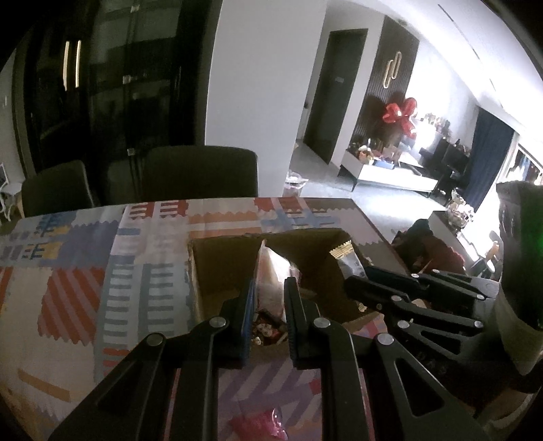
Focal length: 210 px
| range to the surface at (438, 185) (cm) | 275.6 |
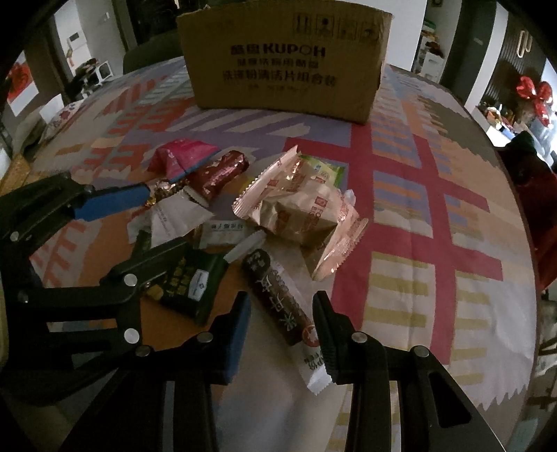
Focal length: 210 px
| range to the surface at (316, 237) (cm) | 12.7 |
